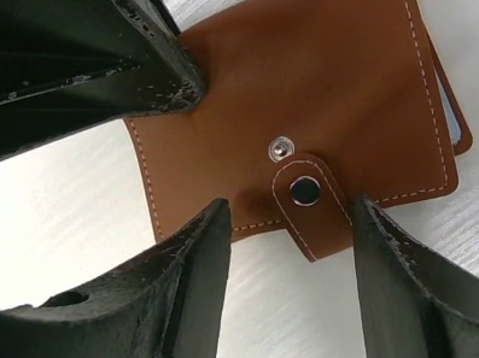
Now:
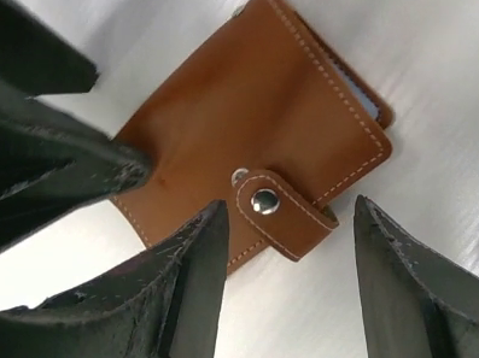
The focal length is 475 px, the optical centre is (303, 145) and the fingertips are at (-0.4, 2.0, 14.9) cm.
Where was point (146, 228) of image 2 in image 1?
[153, 173]
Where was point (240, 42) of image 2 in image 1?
out of view
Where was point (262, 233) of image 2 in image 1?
[290, 224]
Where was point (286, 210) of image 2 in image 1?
[324, 207]
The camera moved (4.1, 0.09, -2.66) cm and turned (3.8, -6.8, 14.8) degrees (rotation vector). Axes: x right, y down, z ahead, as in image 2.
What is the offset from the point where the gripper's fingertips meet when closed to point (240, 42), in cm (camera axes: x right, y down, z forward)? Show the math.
Match in image 1: out of view, so can't triangulate
Depth ~ 18.2 cm
Right of the camera = (x - centre x) * depth / focal length = (240 - 303) * 18.2 / 475 = -2.4 cm
Down from the camera = (y - centre y) * depth / focal length = (42 - 145) * 18.2 / 475 = -3.9 cm
From the fingertips = (right, down, depth) - fingertips = (-2.4, -3.9, 18.2) - (-0.4, 2.0, 14.9) = (-2.0, -5.9, 3.3) cm
Between the fingers? no
